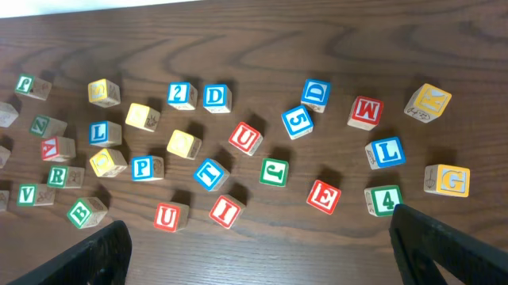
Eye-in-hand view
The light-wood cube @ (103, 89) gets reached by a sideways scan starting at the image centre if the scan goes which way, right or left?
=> left
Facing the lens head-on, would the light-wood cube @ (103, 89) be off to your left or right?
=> right
